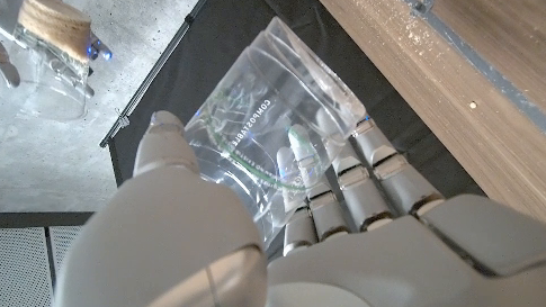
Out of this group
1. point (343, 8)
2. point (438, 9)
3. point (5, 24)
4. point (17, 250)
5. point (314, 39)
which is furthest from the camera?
point (17, 250)

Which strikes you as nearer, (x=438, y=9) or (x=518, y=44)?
(x=518, y=44)

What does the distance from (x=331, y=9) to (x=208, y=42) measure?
1.464 ft

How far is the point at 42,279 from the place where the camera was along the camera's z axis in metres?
1.190

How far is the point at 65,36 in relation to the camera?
339 millimetres

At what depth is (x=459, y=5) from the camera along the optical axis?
0.581 feet

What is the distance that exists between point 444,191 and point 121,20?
3.422 ft

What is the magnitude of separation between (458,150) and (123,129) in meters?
1.128

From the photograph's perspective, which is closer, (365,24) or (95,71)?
(365,24)

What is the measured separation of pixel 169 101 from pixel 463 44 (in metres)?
0.889

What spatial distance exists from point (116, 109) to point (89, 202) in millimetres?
670

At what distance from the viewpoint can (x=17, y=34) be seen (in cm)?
33.9

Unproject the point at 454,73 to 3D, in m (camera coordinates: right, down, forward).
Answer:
(0.181, -0.073, 0.241)

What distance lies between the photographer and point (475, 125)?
0.870 feet

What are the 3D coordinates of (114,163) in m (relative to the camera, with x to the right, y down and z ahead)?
(-0.628, 0.042, 1.055)

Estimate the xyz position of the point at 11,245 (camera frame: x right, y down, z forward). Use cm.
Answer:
(-115.6, 38.4, 119.0)

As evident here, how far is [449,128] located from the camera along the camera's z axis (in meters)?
0.346

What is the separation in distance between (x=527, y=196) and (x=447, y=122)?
0.125 m

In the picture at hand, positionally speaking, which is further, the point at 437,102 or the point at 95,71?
the point at 95,71

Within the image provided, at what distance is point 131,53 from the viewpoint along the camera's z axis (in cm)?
99.1

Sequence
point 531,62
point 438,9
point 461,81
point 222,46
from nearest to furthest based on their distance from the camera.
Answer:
1. point 531,62
2. point 438,9
3. point 461,81
4. point 222,46

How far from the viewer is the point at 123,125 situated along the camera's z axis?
3.512 ft

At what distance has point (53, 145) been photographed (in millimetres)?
1127
